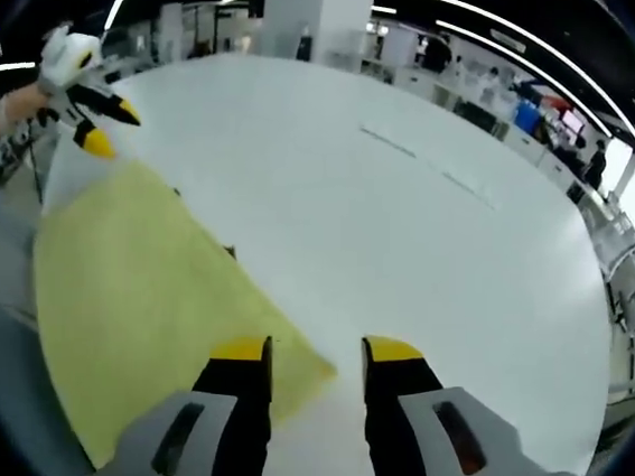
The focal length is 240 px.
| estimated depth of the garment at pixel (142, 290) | 0.155 metres |
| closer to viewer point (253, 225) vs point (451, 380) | point (451, 380) |
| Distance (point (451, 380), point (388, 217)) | 0.182 metres |
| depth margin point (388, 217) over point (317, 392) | 0.124 metres |
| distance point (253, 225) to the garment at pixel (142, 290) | 0.122 metres |
